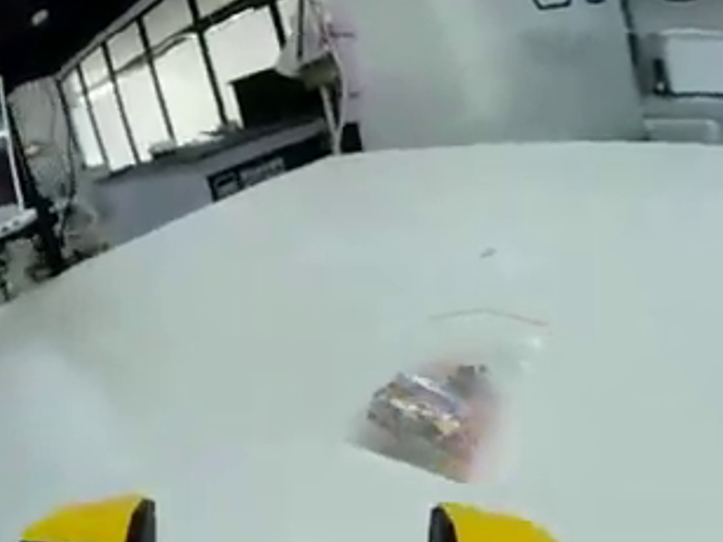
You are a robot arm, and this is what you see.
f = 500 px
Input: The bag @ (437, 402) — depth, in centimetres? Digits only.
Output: 29.1
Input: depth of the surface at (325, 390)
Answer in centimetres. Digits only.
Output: 32.5
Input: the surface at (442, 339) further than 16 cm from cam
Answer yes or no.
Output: Yes.
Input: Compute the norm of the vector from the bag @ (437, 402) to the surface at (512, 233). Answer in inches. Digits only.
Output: 11.6
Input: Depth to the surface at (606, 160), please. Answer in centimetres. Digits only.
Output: 76.7
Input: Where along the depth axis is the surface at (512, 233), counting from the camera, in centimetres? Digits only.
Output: 53.1
